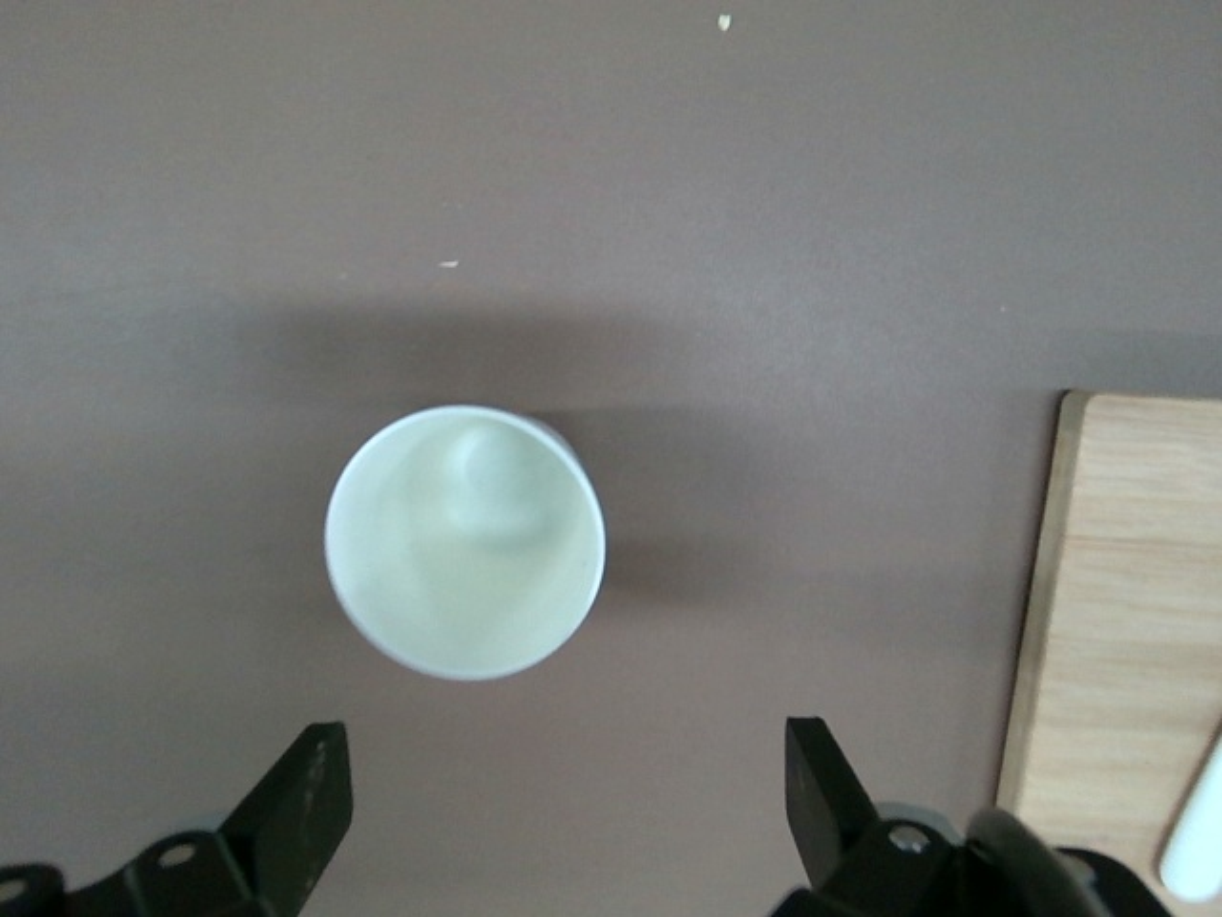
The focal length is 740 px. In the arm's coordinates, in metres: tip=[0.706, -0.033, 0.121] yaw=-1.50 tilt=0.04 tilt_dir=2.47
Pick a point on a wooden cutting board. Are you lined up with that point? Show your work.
Wooden cutting board: at (1125, 633)
Where the gripper would land: (593, 570)
Error right in the picture ≈ 0.196 m
Error up in the picture ≈ -0.021 m
Picture right, in the arm's axes = (cos(yaw), sin(yaw)) = (cos(-1.50), sin(-1.50)) = (0.071, -0.997)
Picture up, in the arm's axes = (-sin(yaw), cos(yaw)) = (0.997, 0.071)
Move = error right × picture right + error up × picture up = 0.196 × (0.071, -0.997) + (-0.021) × (0.997, 0.071) = (-0.007, -0.197) m
Target = tip + move = (0.706, -0.033) + (-0.007, -0.197) = (0.699, -0.230) m
Distance to move = √((-0.007)² + (-0.197)²) = 0.197 m
Lined up (within 0.02 m)? 0.197 ≥ 0.02, so no
